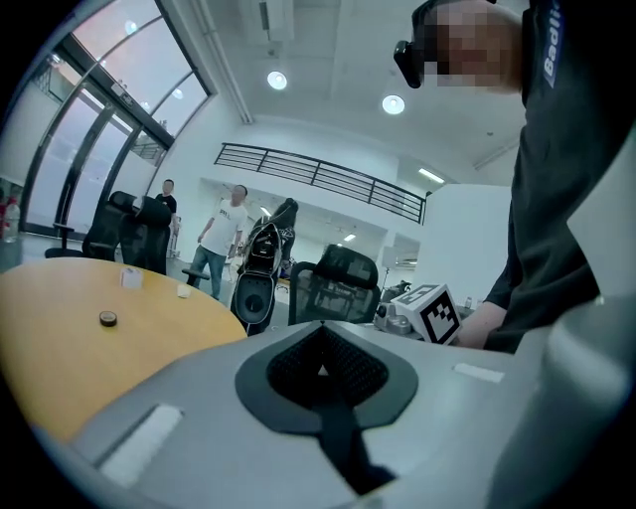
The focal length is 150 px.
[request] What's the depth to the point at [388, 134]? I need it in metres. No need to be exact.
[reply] About 3.41 metres.
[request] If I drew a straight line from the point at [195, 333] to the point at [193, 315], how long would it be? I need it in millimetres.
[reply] Roughly 126 millimetres in a straight line.
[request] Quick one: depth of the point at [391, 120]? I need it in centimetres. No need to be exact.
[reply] It's 305 centimetres away.
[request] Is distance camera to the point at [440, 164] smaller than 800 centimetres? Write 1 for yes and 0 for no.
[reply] 1
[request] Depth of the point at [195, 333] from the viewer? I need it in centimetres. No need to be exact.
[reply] 38 centimetres.
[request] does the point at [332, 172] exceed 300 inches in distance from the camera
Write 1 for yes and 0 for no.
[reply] 0
